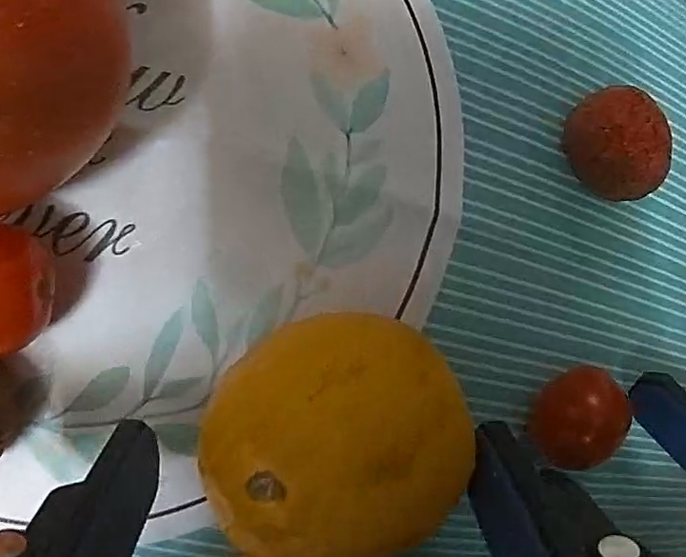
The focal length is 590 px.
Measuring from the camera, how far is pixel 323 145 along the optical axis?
141mm

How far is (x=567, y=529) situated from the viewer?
8.2 centimetres

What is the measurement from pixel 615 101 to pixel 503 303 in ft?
0.209

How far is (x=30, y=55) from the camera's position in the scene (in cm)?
7.6

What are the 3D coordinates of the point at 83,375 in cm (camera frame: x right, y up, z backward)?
(-6.1, -2.3, -12.7)

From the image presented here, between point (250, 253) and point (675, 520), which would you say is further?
point (675, 520)

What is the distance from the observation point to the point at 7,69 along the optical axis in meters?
0.073

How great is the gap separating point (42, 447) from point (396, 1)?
0.480ft

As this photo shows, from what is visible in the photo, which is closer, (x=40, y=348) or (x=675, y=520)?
(x=40, y=348)

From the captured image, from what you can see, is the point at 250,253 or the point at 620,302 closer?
the point at 250,253

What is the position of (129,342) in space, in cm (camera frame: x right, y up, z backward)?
(-5.0, -1.5, -13.0)

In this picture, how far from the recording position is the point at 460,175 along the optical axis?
0.496ft

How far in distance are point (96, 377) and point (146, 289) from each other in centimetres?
2.4

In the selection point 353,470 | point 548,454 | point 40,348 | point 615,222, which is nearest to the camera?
point 353,470

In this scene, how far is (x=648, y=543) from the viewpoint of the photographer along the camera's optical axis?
6.99 inches

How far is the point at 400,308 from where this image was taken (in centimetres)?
14.8

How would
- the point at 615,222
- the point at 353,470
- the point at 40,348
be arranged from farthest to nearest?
the point at 615,222, the point at 40,348, the point at 353,470

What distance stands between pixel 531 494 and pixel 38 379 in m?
0.110

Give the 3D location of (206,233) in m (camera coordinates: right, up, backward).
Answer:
(-0.032, 0.010, -0.134)

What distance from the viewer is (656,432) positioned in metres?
0.151

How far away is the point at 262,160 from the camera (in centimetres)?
13.7

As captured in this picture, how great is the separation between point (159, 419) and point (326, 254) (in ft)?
0.186

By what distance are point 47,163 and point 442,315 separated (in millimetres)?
102
